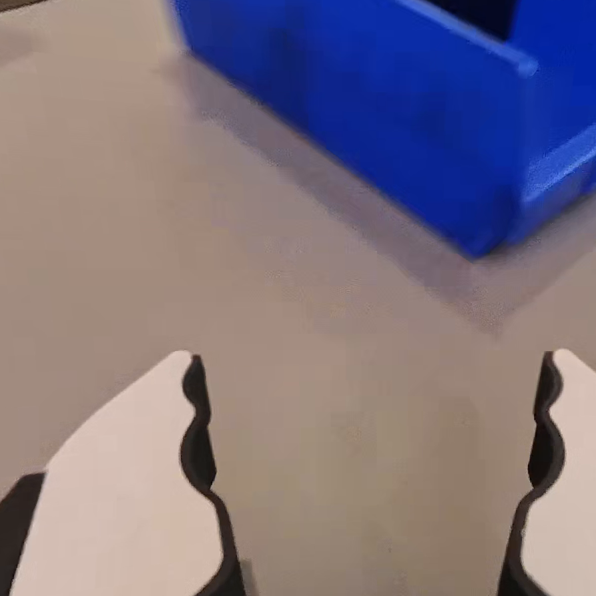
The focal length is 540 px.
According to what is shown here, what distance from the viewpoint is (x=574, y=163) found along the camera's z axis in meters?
0.24

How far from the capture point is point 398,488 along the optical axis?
0.628 feet

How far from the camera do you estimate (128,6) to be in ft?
1.49

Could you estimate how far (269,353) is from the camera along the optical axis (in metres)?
0.24

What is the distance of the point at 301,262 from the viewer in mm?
275

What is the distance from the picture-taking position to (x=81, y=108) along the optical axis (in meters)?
0.37

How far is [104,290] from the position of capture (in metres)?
0.27

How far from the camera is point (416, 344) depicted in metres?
0.24

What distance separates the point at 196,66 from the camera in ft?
1.31
